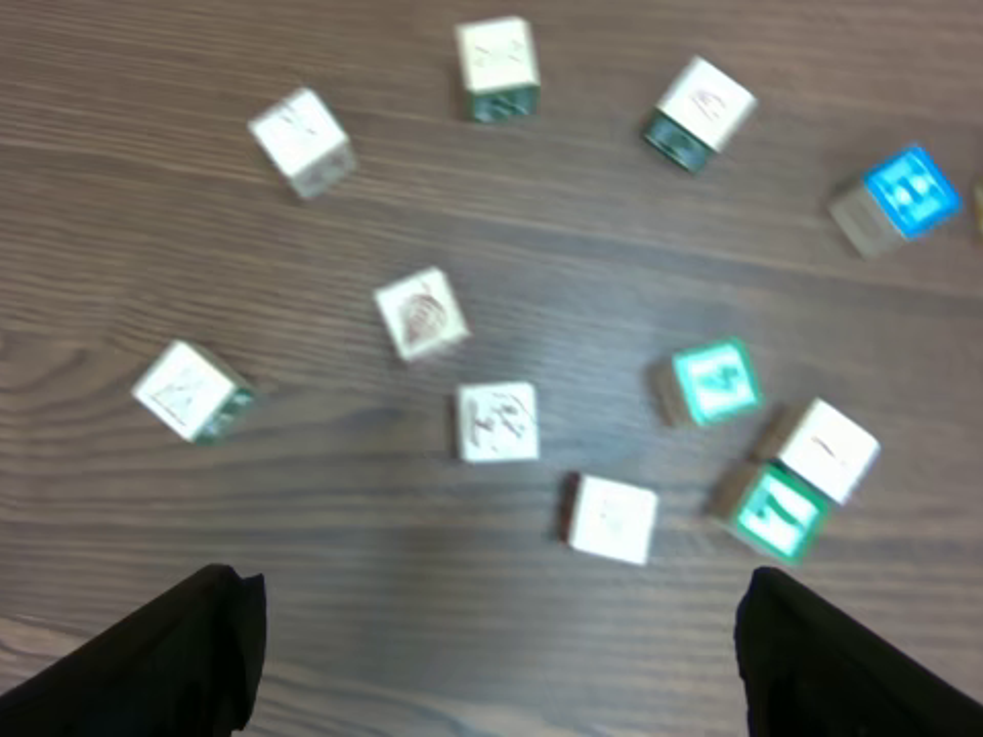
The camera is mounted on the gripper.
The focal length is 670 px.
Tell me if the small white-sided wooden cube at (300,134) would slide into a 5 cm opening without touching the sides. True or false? true
